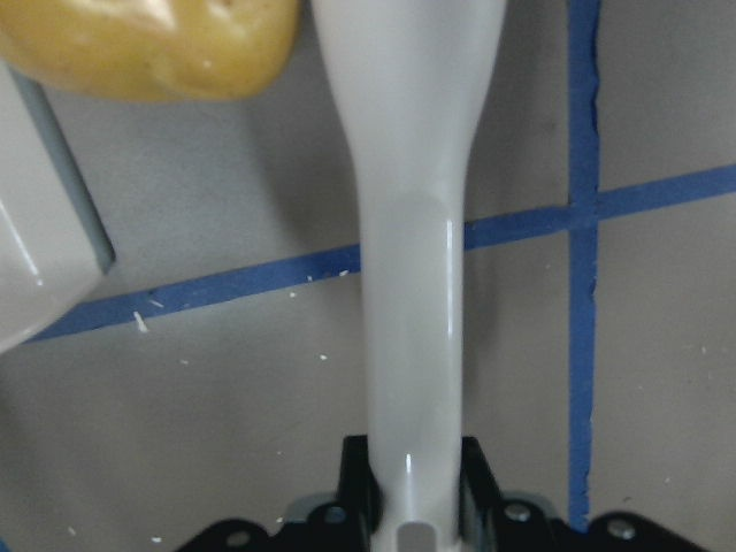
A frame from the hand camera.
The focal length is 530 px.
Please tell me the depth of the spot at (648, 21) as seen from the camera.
5.9 in
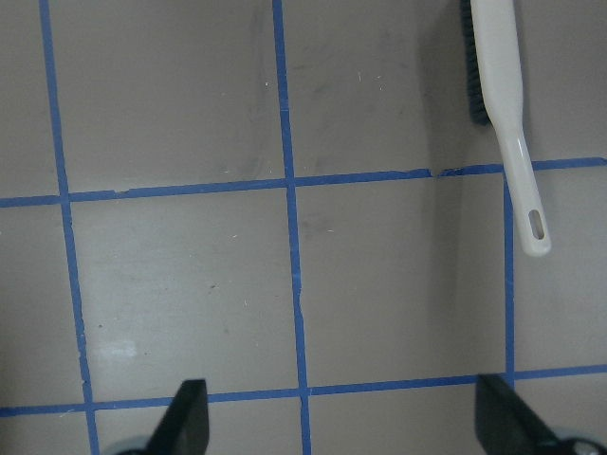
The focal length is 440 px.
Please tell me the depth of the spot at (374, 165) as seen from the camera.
18.8 in
